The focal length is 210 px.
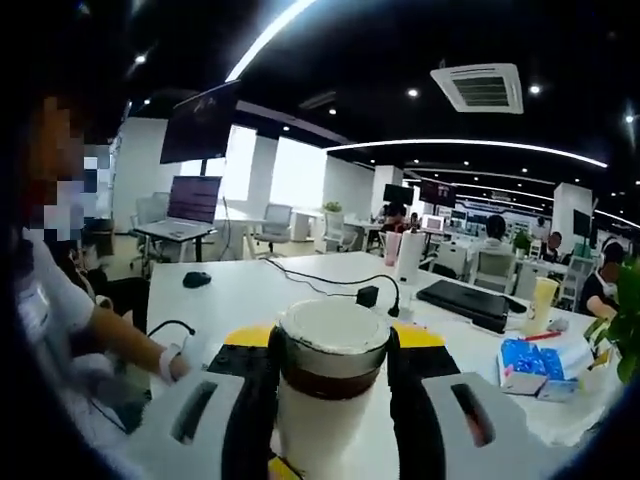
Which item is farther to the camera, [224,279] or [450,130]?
[450,130]

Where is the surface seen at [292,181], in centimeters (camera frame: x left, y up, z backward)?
(98.9, 133.3, -525.9)

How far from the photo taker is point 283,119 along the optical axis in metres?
3.93

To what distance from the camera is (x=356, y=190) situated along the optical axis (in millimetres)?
6467

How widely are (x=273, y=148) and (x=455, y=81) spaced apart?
4.24 m

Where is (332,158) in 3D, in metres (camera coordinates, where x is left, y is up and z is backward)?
(-0.042, 2.177, -5.885)

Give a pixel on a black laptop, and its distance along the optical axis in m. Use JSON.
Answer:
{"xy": [466, 300], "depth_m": 0.592}

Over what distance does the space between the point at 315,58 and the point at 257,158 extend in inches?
114.37

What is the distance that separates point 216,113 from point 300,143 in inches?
194.49

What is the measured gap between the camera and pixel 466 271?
2.12 m

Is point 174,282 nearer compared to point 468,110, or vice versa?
point 174,282

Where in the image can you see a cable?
(330, 282)

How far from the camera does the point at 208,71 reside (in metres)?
2.06

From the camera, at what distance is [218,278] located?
63.0 cm

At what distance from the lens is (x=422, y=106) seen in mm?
2742

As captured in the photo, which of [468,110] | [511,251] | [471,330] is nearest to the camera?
[471,330]

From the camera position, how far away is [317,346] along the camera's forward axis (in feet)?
0.27

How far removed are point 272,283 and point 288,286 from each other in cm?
5.7

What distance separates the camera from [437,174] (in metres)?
5.58
